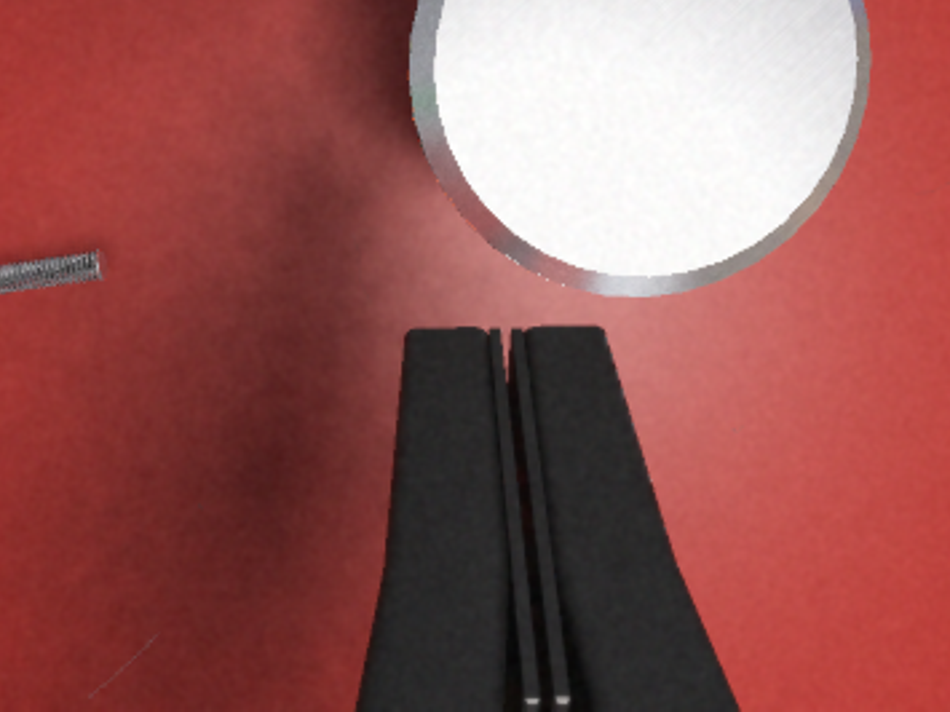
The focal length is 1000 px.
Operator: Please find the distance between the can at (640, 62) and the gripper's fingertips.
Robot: About 0.067 meters.
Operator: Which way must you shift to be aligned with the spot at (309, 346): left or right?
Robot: That's left.
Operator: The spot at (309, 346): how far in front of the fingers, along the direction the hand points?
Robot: Approx. 0.112 meters.
